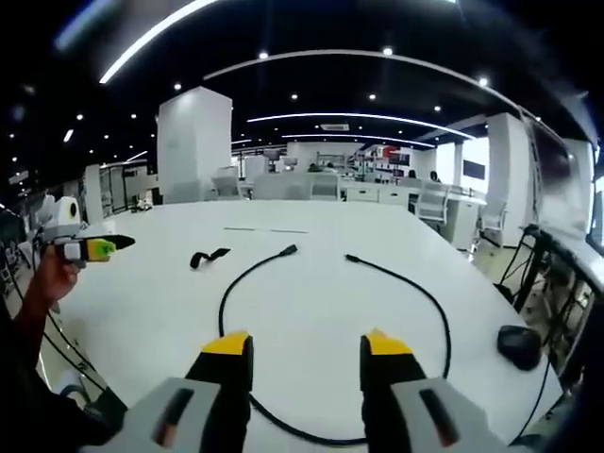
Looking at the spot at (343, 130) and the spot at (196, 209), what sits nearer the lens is the spot at (196, 209).
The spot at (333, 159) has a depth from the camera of 5.80 metres.
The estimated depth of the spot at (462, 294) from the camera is 0.26 metres.
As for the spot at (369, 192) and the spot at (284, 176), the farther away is the spot at (369, 192).
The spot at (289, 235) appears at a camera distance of 0.57 metres.
